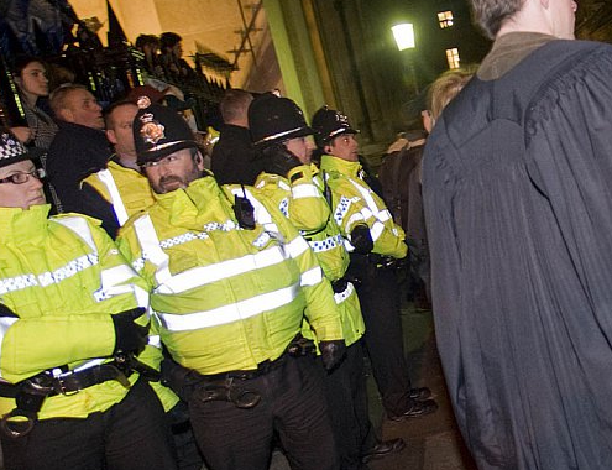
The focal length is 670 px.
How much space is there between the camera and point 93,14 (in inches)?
464

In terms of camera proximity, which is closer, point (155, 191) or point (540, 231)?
point (540, 231)

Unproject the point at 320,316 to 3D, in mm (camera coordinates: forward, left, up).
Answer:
(3421, -85, -418)

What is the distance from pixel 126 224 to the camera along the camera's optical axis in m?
3.12

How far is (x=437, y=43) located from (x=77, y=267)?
5275 centimetres

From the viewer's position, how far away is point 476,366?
5.78 feet

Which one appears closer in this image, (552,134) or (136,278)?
(552,134)

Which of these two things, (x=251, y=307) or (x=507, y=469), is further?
(x=251, y=307)

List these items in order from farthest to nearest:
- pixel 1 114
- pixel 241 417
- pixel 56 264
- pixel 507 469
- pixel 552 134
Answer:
pixel 1 114
pixel 241 417
pixel 56 264
pixel 507 469
pixel 552 134

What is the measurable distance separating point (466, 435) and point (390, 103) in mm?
23924

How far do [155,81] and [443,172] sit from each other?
17.2ft

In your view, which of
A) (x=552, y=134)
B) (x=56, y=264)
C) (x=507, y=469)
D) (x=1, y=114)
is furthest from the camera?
(x=1, y=114)

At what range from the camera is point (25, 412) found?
8.44 feet

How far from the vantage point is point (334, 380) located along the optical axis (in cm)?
406

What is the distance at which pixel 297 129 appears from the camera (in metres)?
3.89

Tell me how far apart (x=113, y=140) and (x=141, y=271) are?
179cm

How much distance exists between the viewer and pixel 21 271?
8.49ft

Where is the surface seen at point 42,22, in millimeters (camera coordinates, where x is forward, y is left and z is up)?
(7404, 2571, 2083)

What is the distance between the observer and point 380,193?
5.78m

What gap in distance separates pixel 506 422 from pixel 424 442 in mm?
2960

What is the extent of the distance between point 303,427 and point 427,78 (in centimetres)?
3044

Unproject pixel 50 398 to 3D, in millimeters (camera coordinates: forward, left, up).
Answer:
(2593, 931, -615)

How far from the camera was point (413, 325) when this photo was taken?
7514 millimetres
